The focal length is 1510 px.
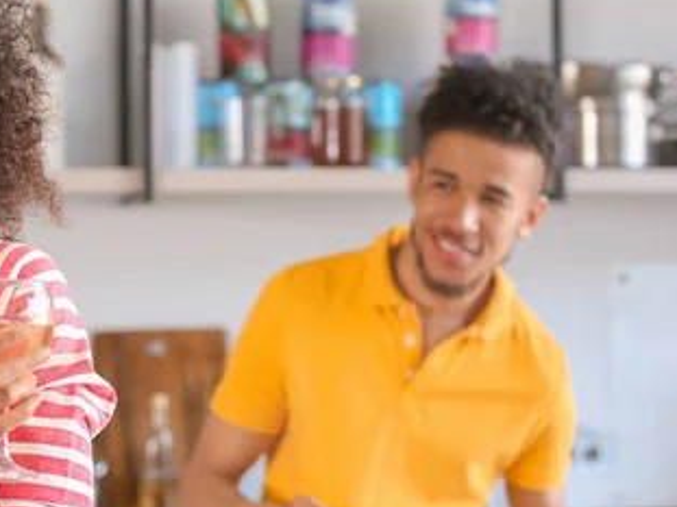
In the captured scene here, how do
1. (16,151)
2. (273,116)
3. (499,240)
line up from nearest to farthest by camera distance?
(16,151) → (499,240) → (273,116)

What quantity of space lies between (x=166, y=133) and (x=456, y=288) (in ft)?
2.76

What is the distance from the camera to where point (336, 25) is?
267cm

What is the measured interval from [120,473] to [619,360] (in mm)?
1010

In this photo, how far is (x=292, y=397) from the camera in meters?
1.86

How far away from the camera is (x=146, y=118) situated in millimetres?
2481

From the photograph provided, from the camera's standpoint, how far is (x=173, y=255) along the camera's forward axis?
9.26 feet

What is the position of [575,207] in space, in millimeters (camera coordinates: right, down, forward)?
(460, -89, 2990)

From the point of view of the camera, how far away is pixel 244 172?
8.13 ft

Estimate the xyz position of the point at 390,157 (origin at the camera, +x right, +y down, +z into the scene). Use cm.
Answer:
(9, -16, 260)

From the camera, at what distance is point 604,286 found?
9.87ft

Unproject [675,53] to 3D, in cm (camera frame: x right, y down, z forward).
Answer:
(66, -40, 305)

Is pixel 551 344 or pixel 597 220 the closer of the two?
pixel 551 344

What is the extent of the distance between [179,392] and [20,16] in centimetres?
157

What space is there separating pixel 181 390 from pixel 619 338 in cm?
88

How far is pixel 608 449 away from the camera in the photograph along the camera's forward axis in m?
2.98

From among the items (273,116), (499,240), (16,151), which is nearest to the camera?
(16,151)

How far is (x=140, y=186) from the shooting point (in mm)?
2464

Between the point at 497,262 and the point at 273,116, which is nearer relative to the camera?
the point at 497,262

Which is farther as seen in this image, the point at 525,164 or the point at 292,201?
the point at 292,201

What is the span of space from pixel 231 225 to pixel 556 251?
641 mm

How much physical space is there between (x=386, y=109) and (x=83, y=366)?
1.58m

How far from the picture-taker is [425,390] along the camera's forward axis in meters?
1.84
